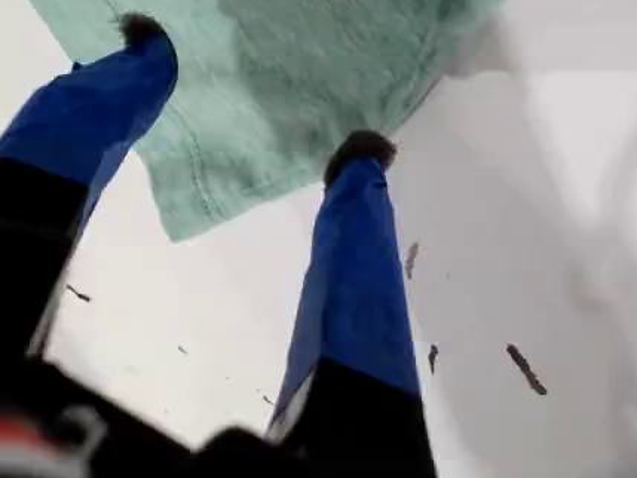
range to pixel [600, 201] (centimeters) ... 15.0
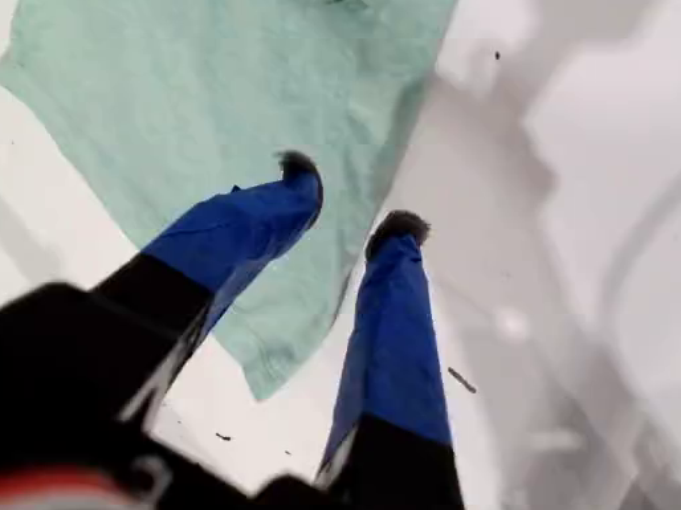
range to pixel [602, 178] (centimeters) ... 23.3
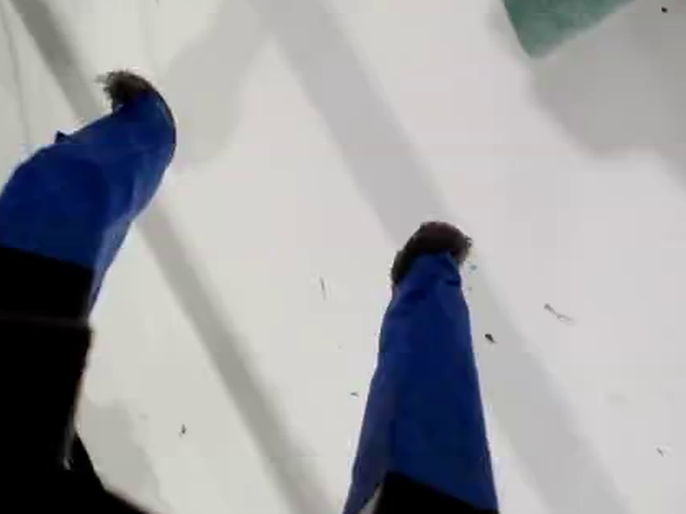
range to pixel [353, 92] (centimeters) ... 27.5
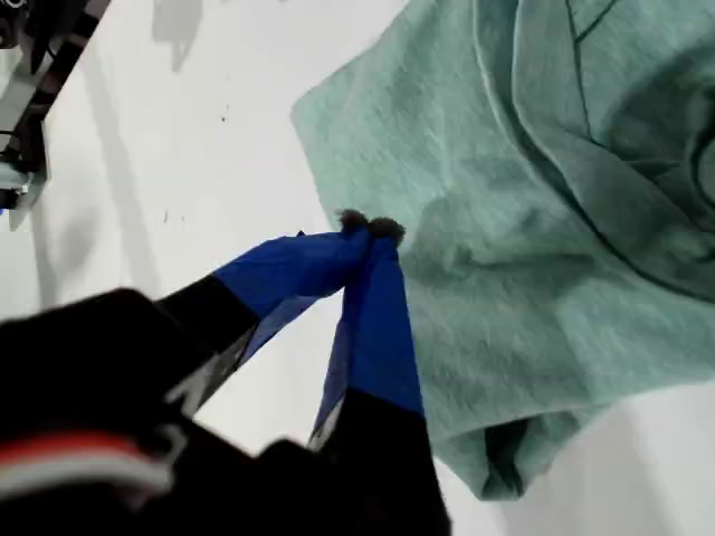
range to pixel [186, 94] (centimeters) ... 37.3
